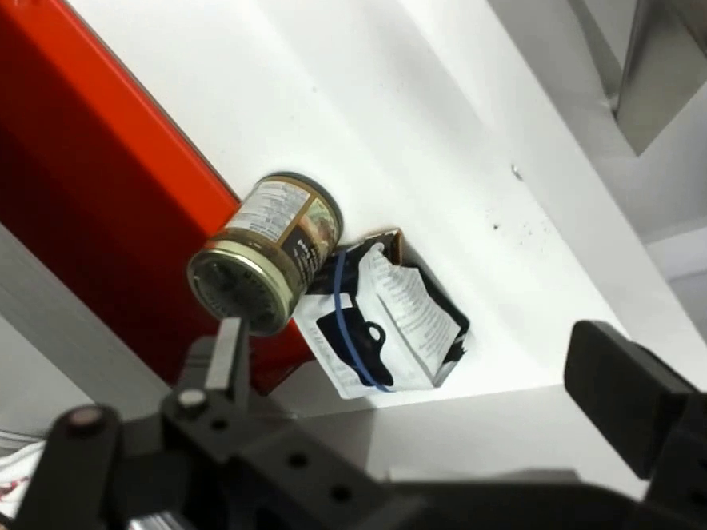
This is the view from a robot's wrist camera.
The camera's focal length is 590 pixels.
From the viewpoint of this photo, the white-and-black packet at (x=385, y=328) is 38.0 cm away.
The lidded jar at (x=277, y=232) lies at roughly 35.9 cm from the camera.
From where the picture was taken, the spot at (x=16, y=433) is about 45.8 cm away.
